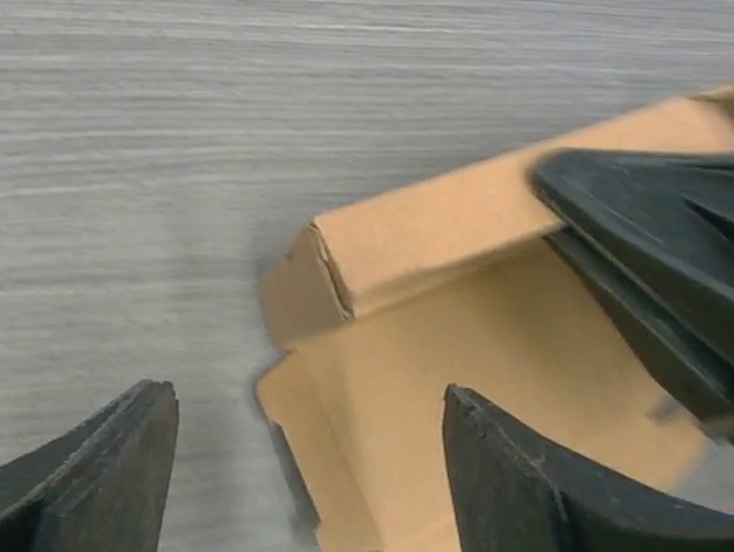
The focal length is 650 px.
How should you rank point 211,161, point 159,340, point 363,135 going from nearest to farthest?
point 159,340 → point 211,161 → point 363,135

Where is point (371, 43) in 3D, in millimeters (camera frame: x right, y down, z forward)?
(2, -95, 276)

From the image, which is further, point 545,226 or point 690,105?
point 690,105

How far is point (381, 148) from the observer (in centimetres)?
26.6

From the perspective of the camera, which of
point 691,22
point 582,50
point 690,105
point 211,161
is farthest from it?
point 691,22

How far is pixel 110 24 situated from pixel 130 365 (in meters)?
0.129

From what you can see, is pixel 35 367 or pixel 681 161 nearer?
pixel 681 161

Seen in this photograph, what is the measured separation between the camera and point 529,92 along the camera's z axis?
0.294 metres

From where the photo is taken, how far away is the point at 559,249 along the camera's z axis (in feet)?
0.630

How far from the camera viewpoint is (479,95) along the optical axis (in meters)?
0.286

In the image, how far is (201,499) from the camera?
0.214 meters

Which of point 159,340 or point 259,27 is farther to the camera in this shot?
point 259,27

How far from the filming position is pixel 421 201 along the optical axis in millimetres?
171

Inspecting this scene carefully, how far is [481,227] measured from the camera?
173 mm

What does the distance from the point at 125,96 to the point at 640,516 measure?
22.6 centimetres

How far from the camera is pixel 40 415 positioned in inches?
8.10

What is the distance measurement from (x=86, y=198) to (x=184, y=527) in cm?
12.0

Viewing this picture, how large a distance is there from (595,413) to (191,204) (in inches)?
7.06

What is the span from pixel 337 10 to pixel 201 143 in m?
0.083

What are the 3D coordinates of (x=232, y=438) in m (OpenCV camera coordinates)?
(-0.047, 0.057, 0.222)

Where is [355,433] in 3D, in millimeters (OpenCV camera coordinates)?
(-4, 58, 235)

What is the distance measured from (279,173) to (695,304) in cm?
15.1

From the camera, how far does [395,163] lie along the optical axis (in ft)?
0.874
